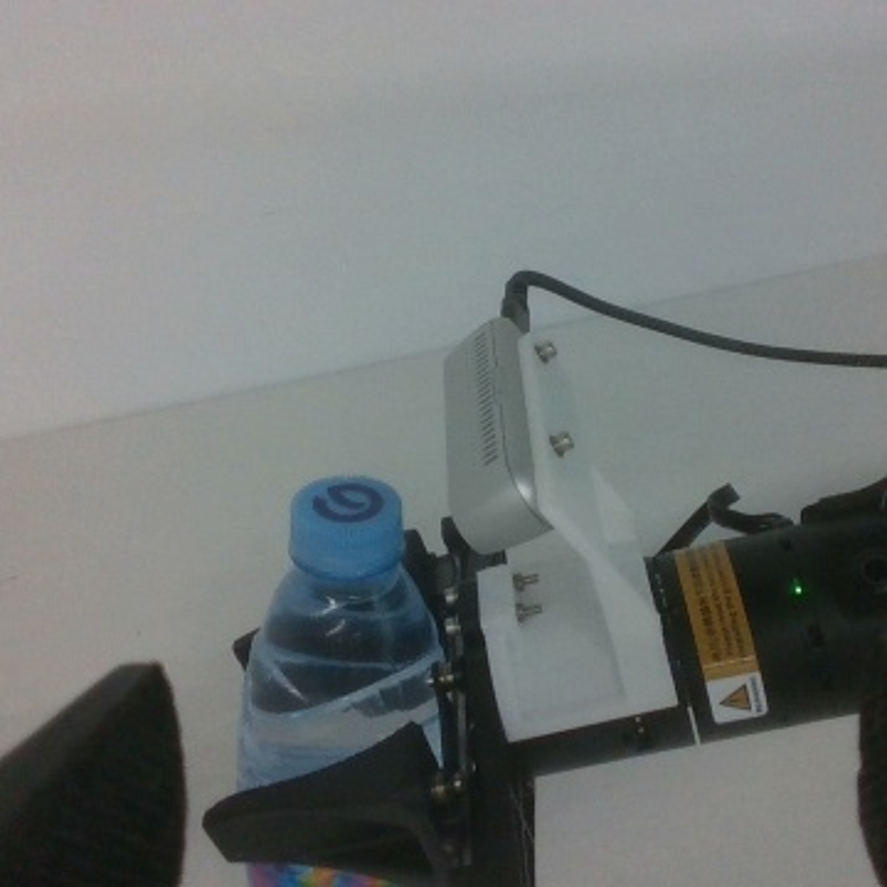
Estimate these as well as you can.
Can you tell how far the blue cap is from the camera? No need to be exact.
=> The distance between the lens and the blue cap is 0.31 m.
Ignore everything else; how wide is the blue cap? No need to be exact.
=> The real width of the blue cap is roughly 0.03 m.
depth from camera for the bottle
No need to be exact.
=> Relative to the camera, the bottle sits at a depth of 0.31 m.
